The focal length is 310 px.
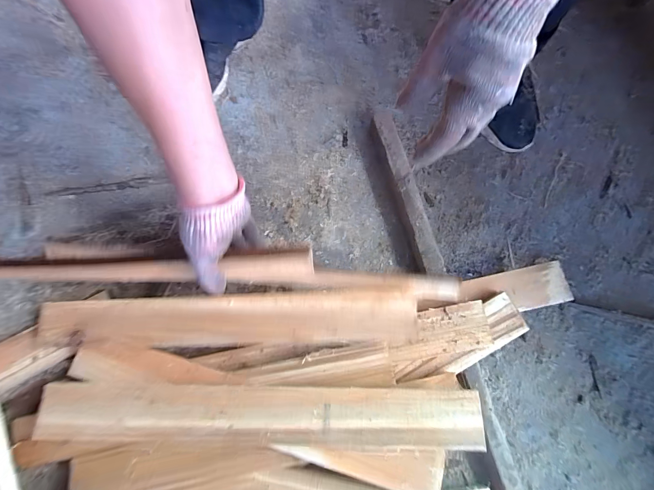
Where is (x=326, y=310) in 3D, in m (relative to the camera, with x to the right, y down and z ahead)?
(-0.001, 0.084, 0.399)

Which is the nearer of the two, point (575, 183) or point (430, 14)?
point (575, 183)

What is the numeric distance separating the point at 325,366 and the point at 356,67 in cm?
56.2

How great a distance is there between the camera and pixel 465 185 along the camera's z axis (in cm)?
57.9

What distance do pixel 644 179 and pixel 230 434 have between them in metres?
0.86

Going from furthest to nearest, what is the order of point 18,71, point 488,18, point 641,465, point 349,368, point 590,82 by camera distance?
point 590,82
point 18,71
point 641,465
point 349,368
point 488,18

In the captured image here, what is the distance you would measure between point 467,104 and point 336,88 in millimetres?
406

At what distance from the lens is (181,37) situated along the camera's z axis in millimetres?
236

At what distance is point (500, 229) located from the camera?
22.22 inches

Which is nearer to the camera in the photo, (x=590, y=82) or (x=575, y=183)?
(x=575, y=183)

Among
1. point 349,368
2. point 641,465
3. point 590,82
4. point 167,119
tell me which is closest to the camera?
point 167,119

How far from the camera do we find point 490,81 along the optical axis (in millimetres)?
251

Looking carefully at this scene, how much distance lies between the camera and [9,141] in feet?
1.72

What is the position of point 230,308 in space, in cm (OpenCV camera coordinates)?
(-12.7, 8.3, 40.8)

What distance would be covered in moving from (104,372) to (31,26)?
66.6 centimetres

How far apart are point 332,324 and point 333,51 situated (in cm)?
54.2

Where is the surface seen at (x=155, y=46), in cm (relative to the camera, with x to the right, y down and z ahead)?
(-12.2, -14.2, 22.3)

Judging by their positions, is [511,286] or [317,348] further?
[511,286]

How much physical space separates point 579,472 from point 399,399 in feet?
1.13

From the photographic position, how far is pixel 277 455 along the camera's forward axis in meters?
0.38

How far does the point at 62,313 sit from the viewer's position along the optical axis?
0.43m

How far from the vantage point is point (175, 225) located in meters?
0.51

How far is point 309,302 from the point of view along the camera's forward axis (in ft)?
1.32
